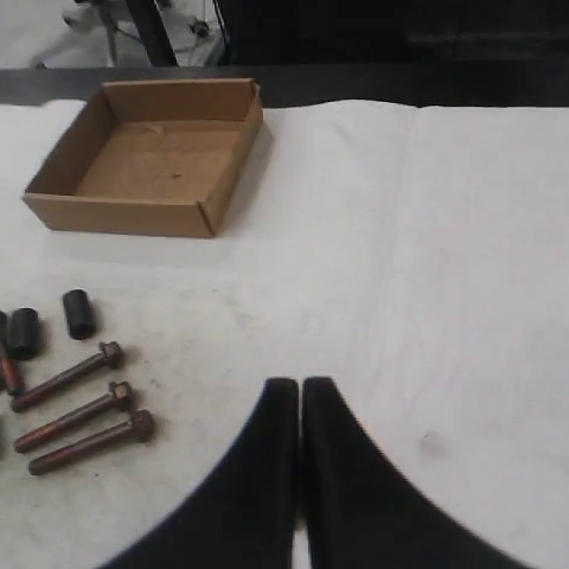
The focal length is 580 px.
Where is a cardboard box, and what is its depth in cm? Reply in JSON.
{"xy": [149, 159], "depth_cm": 52.5}
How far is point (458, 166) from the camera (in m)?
0.45
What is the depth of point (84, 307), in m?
0.41
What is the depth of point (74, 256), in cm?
46.4
